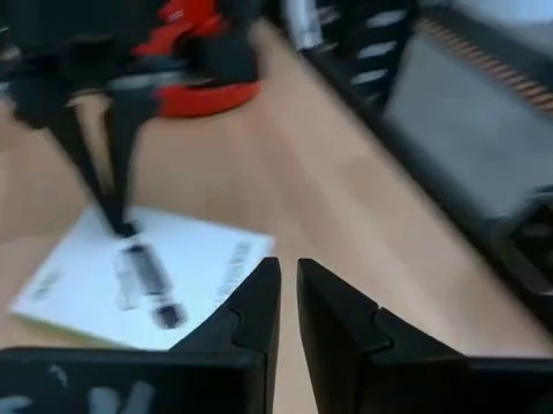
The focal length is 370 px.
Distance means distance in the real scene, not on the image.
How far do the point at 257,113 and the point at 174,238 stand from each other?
6.26 inches

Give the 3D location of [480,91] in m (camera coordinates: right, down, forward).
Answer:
(1.105, -0.630, 2.130)

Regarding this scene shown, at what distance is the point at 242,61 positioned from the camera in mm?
213

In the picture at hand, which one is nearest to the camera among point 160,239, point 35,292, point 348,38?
point 35,292

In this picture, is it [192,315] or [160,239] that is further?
[160,239]

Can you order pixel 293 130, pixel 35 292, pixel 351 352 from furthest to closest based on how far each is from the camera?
pixel 293 130 > pixel 35 292 > pixel 351 352

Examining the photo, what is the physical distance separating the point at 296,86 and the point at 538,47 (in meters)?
2.787

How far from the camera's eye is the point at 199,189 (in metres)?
0.267

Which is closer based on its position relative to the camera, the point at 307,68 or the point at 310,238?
the point at 310,238

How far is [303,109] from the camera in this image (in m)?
0.349

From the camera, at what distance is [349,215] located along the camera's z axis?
10.24 inches

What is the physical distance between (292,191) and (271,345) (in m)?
0.212

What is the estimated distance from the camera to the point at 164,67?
20.4cm

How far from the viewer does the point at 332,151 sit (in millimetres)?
309

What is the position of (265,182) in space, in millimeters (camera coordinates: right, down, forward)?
(-9, -18, 277)

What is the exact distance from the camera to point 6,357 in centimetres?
3.3

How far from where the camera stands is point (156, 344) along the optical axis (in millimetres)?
182

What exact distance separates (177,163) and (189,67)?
0.091 m

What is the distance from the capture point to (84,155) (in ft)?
0.643

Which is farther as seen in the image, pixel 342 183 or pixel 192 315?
pixel 342 183

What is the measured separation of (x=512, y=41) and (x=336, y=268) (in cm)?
293.3

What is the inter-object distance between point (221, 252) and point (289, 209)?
0.059 meters

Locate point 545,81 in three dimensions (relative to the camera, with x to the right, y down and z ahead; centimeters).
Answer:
(147.0, -69.3, 218.2)
